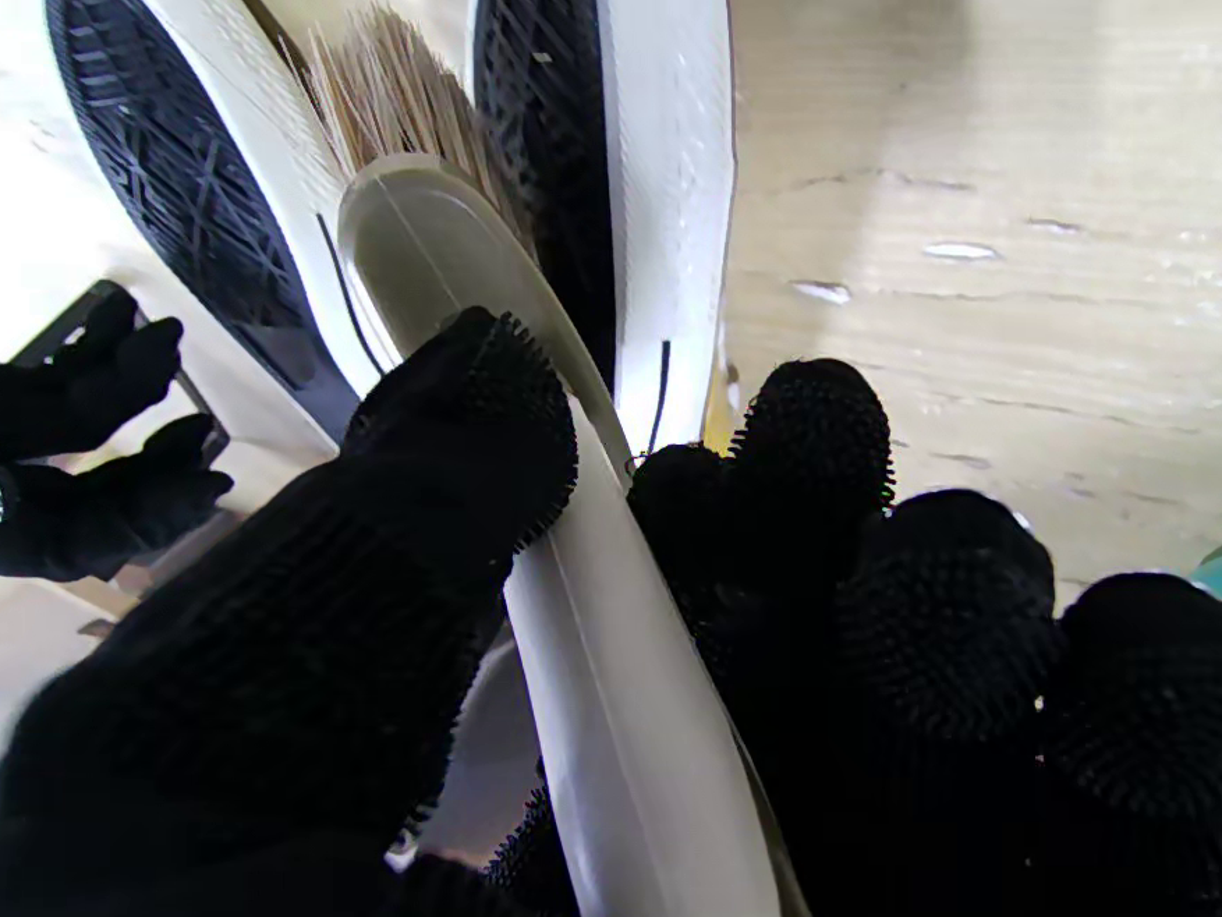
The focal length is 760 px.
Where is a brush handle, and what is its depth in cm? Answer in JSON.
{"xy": [656, 813], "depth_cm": 7.7}
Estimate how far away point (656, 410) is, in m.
0.199
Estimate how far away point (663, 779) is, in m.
0.079
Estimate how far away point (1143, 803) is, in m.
0.082
